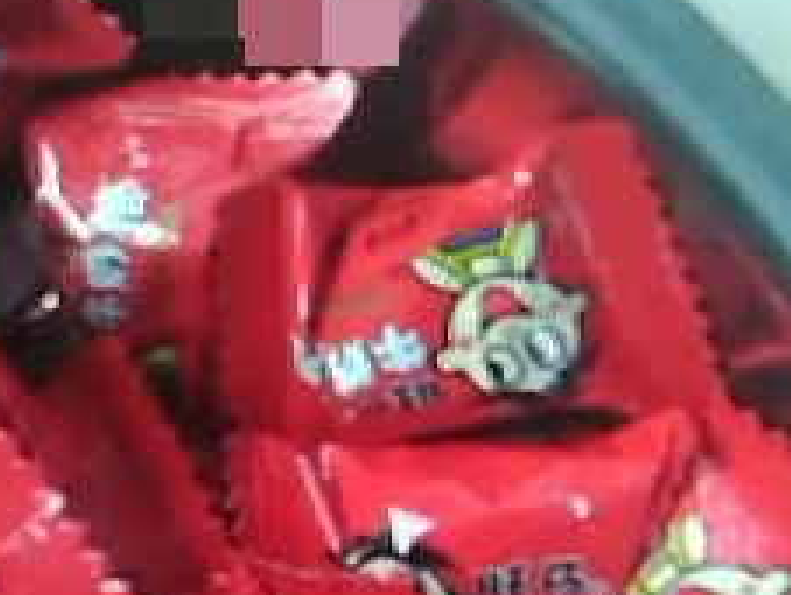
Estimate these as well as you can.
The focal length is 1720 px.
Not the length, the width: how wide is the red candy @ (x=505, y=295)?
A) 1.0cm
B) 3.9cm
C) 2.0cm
C)

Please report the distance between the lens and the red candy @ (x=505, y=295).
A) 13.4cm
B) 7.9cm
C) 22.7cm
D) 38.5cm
A)

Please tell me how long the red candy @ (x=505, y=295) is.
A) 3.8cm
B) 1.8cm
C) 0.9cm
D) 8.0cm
A)

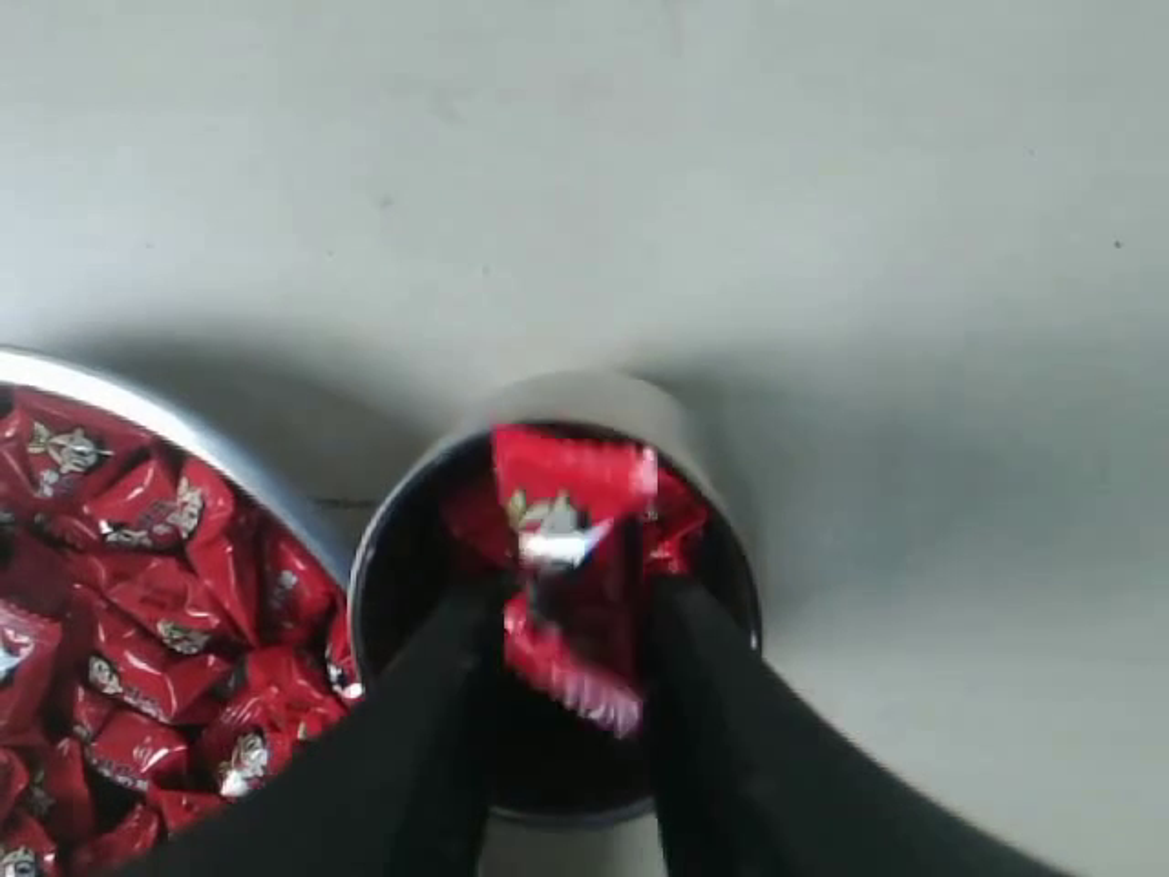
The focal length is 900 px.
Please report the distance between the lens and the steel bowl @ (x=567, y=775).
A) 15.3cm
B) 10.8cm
A)

